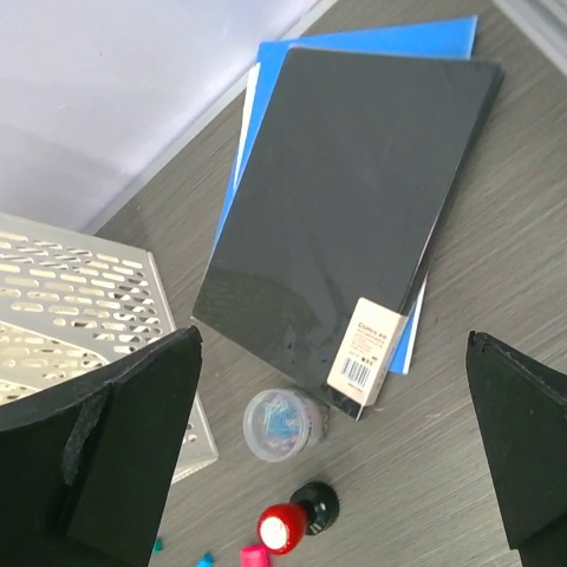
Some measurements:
Operator: how far the dark notebook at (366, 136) from gripper fingers
a) 49 in b) 12 in c) 24 in d) 6 in
Robot: b
Operator: how far the small red-capped bottle at (311, 510) from gripper fingers
a) 18 in b) 11 in
Robot: b
